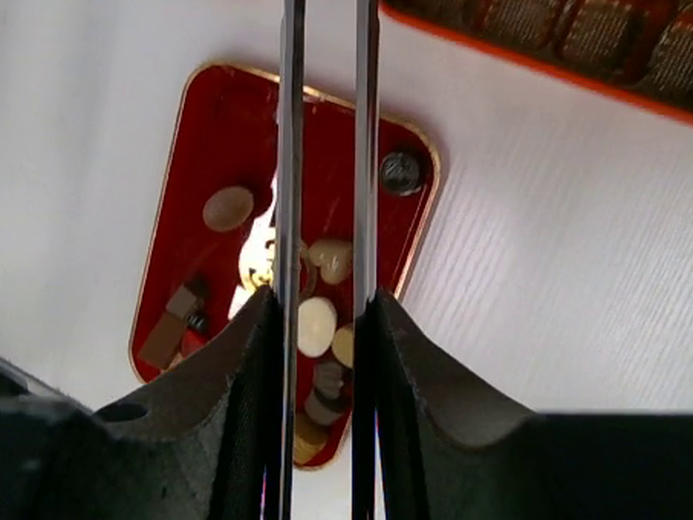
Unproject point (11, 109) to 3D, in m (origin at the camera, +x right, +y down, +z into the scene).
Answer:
(-0.247, -0.111, 0.429)

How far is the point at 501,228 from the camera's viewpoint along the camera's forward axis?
0.338 meters

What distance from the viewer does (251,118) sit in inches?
14.42

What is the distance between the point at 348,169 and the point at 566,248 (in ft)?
0.431

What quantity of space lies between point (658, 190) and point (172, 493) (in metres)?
0.314

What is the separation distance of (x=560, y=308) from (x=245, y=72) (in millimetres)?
228

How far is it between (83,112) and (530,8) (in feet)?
0.983

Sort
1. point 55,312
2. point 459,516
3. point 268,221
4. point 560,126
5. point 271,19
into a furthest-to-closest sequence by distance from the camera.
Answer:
point 55,312
point 268,221
point 271,19
point 560,126
point 459,516

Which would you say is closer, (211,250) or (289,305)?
(289,305)

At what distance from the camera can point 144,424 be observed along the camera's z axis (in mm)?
41

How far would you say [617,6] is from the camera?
286 mm

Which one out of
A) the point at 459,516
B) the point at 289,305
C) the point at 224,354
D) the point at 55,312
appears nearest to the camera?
the point at 459,516

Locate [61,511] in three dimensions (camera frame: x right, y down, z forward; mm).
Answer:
(-15, 13, 32)

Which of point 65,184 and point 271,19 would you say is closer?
point 271,19

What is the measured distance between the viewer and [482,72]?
0.318 m

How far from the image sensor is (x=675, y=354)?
1.068 ft

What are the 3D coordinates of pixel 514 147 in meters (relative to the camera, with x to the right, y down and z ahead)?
(0.091, -0.061, 0.323)

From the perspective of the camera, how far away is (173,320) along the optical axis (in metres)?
0.410

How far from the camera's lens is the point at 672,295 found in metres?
0.318

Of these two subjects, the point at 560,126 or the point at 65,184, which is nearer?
the point at 560,126

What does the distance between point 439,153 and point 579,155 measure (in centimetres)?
7.4

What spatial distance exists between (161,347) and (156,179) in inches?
4.50

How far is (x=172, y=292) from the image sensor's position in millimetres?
418
